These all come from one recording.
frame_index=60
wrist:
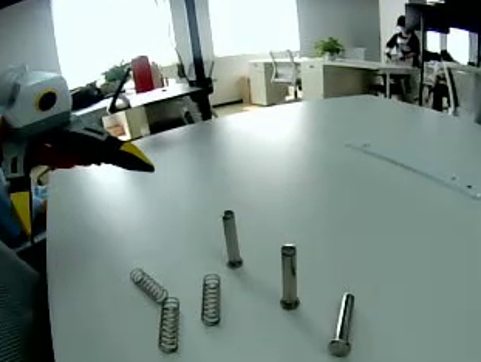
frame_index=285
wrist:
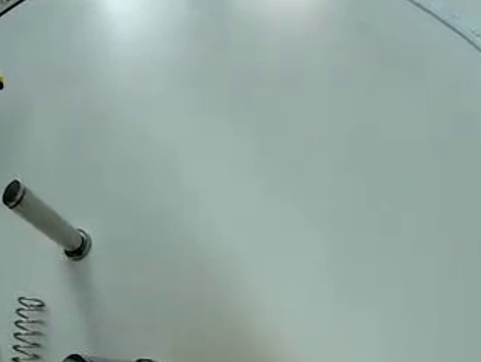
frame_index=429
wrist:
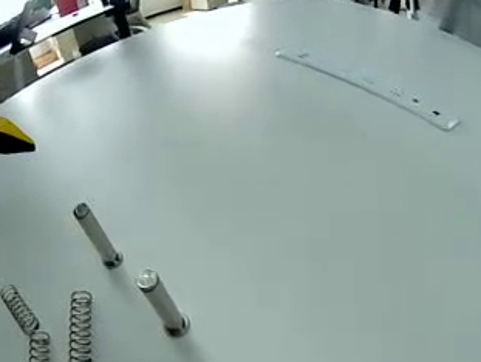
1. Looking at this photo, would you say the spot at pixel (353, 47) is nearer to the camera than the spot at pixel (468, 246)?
no
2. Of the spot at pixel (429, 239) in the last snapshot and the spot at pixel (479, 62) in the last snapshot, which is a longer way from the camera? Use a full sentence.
Depth comparison of the spot at pixel (429, 239) in the last snapshot and the spot at pixel (479, 62) in the last snapshot: the farther is the spot at pixel (479, 62) in the last snapshot.
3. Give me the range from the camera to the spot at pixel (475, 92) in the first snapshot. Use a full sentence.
The scene depth at the spot at pixel (475, 92) in the first snapshot is 1.500 m.
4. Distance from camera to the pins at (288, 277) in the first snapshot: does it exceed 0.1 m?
yes
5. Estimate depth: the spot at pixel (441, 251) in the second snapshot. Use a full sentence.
From where the picture was taken, the spot at pixel (441, 251) in the second snapshot is about 0.138 m away.
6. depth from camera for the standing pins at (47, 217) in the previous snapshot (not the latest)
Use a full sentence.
Relative to the camera, the standing pins at (47, 217) in the previous snapshot (not the latest) sits at a depth of 0.127 m.
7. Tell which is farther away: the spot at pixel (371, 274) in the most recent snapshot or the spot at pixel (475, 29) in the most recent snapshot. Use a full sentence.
Between the spot at pixel (475, 29) in the most recent snapshot and the spot at pixel (371, 274) in the most recent snapshot, the one that lies farther from the camera is the spot at pixel (475, 29) in the most recent snapshot.
